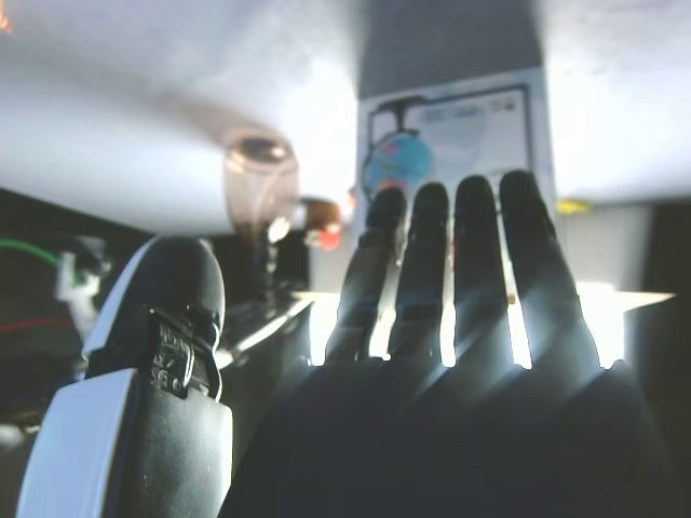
1. Estimate depth: pixel (528, 105). Answer in centimetres.
About 21.5 cm.
